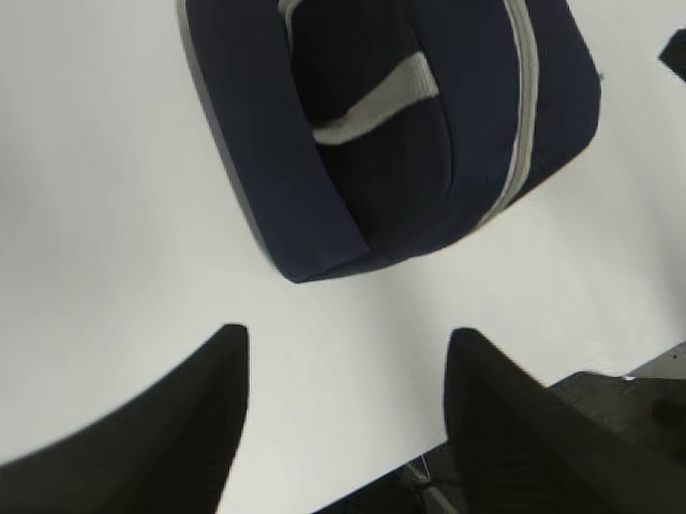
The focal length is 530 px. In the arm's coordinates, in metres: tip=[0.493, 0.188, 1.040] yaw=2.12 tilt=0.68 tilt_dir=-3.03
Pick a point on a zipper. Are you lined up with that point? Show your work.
Zipper: pixel (527, 69)
Spot straight below the gripper: (219, 369)
Error right in the picture ≈ 0.123 m
Error up in the picture ≈ 0.151 m
Picture right, in the arm's axes = (cos(yaw), sin(yaw)) = (cos(2.12), sin(2.12)) = (-0.522, 0.853)
Picture up, in the arm's axes = (-sin(yaw), cos(yaw)) = (-0.853, -0.522)
Move = error right · picture right + error up · picture up = 0.123 · (-0.522, 0.853) + 0.151 · (-0.853, -0.522) = (-0.193, 0.026) m
New position = tip + move = (0.493, 0.188) + (-0.193, 0.026) = (0.300, 0.214) m
Distance to move = √((-0.193)² + 0.026²) = 0.195 m
Lined up (within 0.02 m)? 0.195 ≥ 0.02, so no
